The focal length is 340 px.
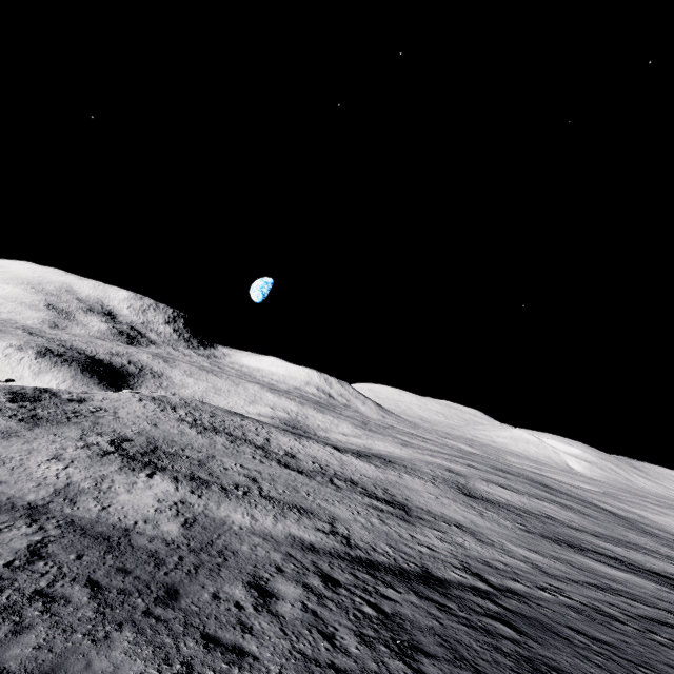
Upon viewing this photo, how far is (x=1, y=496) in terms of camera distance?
43.8 ft

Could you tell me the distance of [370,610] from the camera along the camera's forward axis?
34.6ft

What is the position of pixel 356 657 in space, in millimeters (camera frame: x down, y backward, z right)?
(7512, -7895, 456)

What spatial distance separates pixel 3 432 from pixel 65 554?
17368 millimetres

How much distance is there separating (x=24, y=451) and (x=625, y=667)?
27.8m

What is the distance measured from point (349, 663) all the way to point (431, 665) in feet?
7.29

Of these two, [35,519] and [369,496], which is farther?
[369,496]

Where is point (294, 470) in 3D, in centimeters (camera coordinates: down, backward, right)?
(1290, -3262, -413)

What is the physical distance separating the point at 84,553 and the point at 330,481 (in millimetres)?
23999

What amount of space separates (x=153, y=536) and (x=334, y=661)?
29.3 ft

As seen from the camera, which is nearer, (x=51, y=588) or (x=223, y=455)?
(x=51, y=588)

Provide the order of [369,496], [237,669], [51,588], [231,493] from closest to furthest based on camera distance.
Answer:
1. [237,669]
2. [51,588]
3. [231,493]
4. [369,496]

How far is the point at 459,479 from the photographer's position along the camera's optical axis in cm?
5822

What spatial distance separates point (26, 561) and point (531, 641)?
49.6ft

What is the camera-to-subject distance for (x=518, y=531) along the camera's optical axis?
32312mm

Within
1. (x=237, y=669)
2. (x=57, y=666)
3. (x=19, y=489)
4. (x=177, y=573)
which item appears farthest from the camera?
(x=19, y=489)

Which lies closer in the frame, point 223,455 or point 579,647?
point 579,647

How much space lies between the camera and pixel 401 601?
11719mm

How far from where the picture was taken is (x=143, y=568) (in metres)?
10.1

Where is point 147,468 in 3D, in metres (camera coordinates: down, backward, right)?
(8.32, -21.39, -12.00)

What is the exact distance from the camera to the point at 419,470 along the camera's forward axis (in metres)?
56.6

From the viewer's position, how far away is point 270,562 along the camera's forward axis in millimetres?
12820

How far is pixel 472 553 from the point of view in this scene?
21.4 meters
